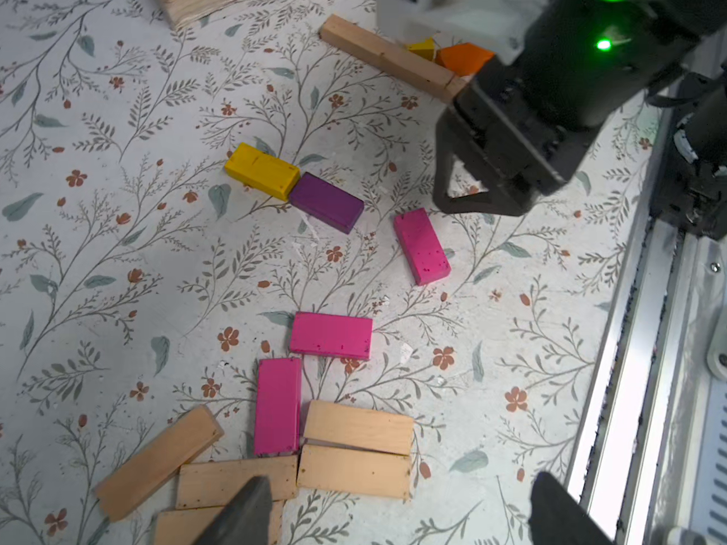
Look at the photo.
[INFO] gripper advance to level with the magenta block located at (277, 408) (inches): 5.2
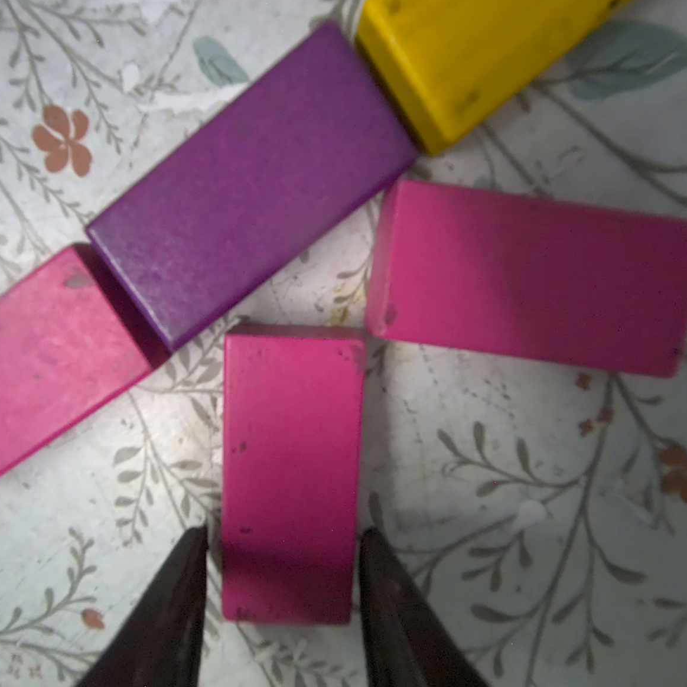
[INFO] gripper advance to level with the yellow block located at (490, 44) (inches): 0.8
